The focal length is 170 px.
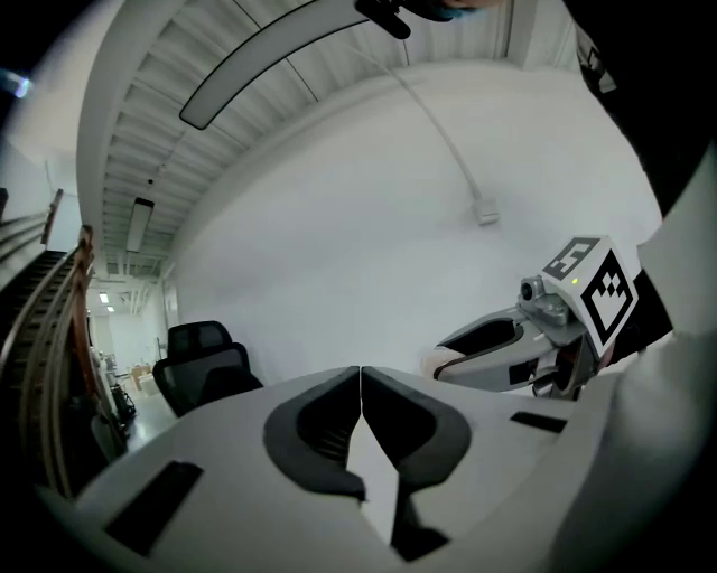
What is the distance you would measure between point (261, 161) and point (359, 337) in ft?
4.551

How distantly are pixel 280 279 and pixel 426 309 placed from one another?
740 mm

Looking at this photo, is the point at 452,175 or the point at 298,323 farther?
the point at 298,323

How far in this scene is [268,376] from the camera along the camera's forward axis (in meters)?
0.925

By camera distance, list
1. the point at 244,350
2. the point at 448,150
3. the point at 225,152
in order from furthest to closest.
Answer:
the point at 225,152
the point at 244,350
the point at 448,150

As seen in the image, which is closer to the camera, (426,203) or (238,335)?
(426,203)

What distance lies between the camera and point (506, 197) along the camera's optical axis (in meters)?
0.491

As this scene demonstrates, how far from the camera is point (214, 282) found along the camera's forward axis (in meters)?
1.160

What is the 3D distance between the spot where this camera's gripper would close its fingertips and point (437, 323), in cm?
57.8

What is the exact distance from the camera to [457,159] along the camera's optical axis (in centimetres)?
55.4

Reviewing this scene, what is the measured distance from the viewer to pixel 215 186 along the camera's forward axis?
49.28 inches

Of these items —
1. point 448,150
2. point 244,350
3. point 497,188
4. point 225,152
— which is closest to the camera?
point 497,188

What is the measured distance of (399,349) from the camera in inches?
25.65

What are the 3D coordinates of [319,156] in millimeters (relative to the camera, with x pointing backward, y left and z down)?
(-793, 217, -737)

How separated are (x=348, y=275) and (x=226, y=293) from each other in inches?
39.86

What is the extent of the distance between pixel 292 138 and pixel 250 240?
755mm

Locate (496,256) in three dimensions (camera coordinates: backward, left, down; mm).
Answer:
(-519, -511, -114)

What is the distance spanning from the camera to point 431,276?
24.01 inches

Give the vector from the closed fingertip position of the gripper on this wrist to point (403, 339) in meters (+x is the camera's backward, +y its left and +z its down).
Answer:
(-0.536, -0.172, 0.155)

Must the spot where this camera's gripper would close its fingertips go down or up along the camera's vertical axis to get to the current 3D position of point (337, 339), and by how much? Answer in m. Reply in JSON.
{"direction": "down", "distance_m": 0.185}

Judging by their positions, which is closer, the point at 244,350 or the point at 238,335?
the point at 244,350

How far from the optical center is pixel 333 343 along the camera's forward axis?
0.757m

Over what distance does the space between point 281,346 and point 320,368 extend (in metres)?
0.272

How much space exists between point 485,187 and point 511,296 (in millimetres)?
435

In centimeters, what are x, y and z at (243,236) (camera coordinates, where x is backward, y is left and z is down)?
(-100.8, 79.1, -35.2)

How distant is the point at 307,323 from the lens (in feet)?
2.649

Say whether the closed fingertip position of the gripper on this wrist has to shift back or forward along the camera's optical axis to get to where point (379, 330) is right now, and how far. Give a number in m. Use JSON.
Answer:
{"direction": "forward", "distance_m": 0.571}
